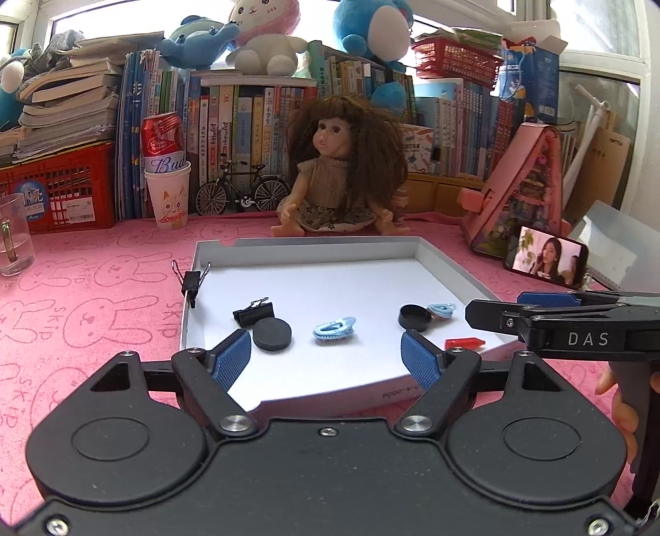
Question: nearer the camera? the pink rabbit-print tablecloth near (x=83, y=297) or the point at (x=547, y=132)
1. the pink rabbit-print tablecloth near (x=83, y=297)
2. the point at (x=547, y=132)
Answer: 1

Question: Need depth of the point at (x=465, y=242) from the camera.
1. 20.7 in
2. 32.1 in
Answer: 1

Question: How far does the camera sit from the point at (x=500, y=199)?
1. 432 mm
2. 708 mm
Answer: 1

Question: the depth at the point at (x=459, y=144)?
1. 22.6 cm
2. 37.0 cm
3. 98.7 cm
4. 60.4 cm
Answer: 4

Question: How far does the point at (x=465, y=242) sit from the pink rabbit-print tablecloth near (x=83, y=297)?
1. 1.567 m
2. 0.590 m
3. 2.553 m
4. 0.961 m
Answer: 2

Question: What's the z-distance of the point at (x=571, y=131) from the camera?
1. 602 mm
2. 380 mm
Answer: 1

